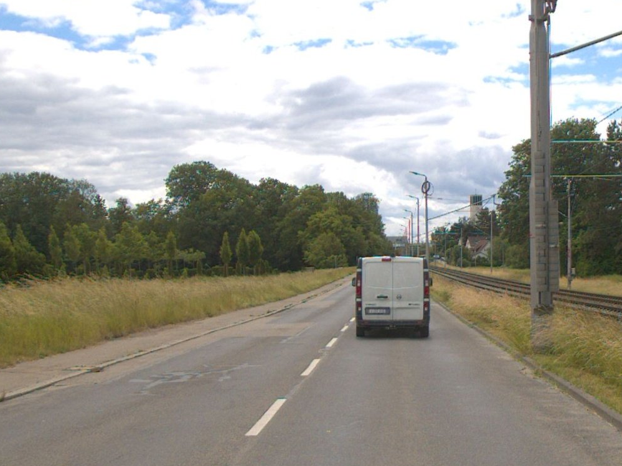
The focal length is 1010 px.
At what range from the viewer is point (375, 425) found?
1063cm

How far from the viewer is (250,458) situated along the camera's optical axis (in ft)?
28.4

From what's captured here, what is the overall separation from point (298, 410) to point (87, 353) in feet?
36.0

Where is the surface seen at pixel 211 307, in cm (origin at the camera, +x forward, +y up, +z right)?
(3969, -278, -385)

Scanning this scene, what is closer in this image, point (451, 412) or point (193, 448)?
point (193, 448)

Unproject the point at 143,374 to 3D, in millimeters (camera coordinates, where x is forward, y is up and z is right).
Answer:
(17294, -2285, -2810)

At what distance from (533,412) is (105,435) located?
4.72 meters

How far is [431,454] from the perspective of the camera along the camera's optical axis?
28.7ft

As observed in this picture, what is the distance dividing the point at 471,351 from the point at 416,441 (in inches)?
450

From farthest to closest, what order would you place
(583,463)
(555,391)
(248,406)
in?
(555,391) > (248,406) > (583,463)

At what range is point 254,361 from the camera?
19398 millimetres

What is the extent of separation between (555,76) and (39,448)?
38.6 feet

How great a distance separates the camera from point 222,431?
10372 millimetres

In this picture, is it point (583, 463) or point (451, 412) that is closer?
point (583, 463)

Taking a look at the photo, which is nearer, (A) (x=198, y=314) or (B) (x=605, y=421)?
(B) (x=605, y=421)

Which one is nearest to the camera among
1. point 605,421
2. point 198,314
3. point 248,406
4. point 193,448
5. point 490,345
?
point 193,448

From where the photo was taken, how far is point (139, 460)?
895 centimetres

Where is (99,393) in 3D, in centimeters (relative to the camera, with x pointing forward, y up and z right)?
(1452, -217, -297)

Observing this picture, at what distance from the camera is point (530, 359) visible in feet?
58.8

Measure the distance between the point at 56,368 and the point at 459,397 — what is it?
27.1ft

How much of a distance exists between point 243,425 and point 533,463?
3599 mm

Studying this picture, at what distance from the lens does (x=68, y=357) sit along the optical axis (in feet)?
68.5

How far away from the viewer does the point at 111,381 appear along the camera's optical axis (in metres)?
16.0
